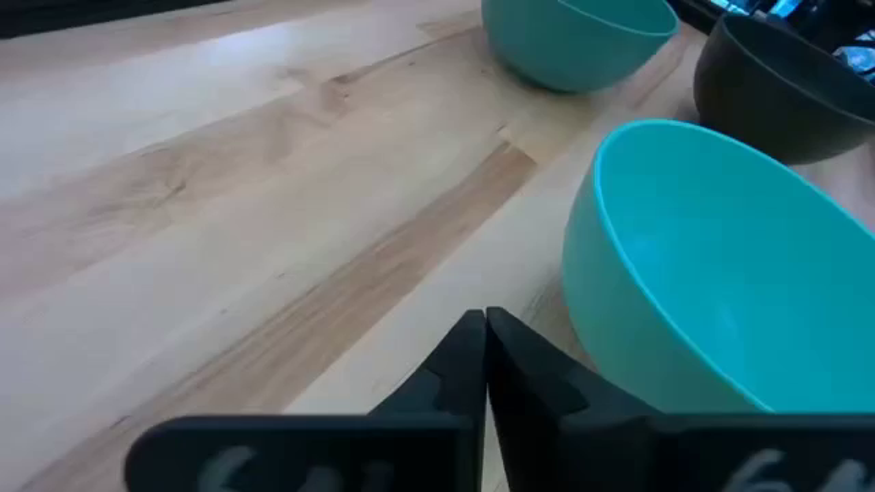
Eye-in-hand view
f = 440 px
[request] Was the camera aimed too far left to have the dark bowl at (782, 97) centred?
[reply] yes
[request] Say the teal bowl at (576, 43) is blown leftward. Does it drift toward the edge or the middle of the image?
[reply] the middle
